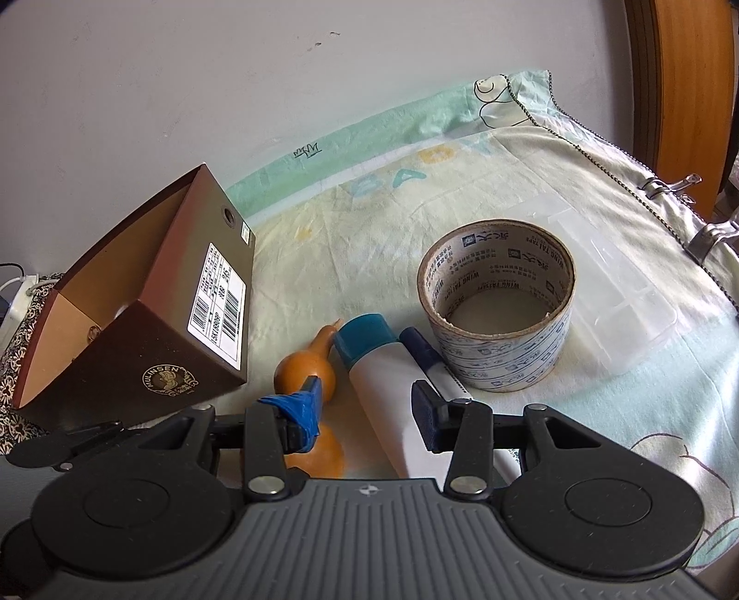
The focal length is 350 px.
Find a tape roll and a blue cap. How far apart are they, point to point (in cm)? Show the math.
Tape roll: at (499, 280), depth ≈ 22.4 cm
Blue cap: at (368, 332), depth ≈ 22.1 cm
Offset across the image ≈ 9.5 cm
Depth offset = 22.4 - 22.1 = 0.3 cm
Straight-line distance = √(offset across the image² + depth offset²) = √(9.5² + 0.3²) = 9.5 cm
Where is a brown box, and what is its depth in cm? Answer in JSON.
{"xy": [139, 334], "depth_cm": 18.6}
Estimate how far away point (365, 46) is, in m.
0.308
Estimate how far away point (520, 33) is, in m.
0.303
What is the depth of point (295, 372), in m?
0.203
